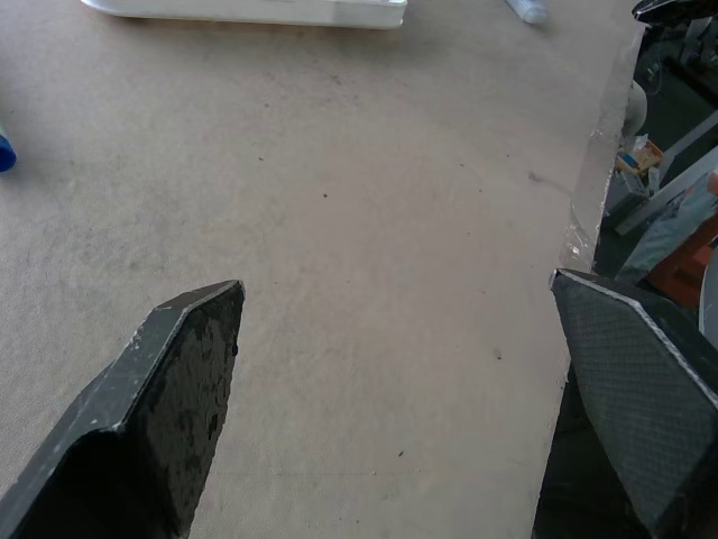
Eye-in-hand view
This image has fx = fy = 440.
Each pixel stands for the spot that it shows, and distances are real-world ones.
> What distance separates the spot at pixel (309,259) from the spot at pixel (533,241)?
12.3 cm
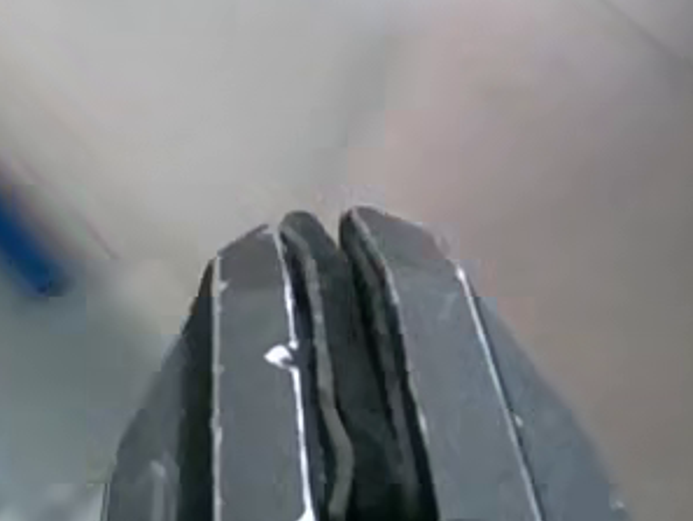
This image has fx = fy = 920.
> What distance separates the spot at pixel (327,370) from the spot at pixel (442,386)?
0.9 cm
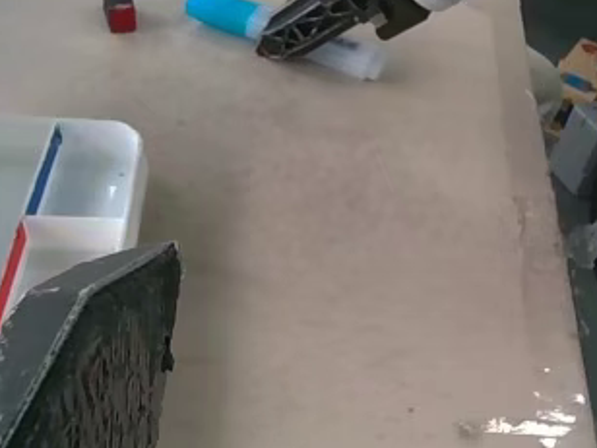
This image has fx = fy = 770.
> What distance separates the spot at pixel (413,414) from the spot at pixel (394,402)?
0.8 cm
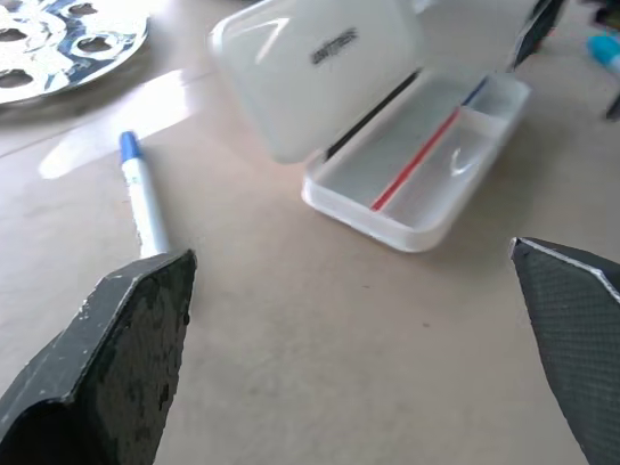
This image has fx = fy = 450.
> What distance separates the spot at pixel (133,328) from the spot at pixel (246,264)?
15.8 cm
